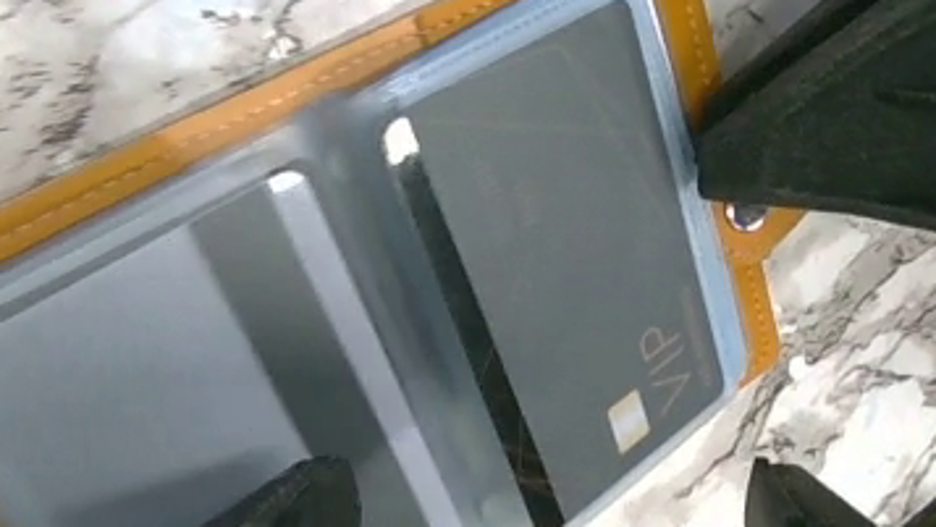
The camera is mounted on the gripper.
Give the along-axis distance from the fingertip plane to the dark grey credit card at (538, 184). Give it in metres.
approximately 0.055m

how far is the dark grey credit card at (538, 184) off the gripper centerline, left or right (metres)?
0.003m to the left

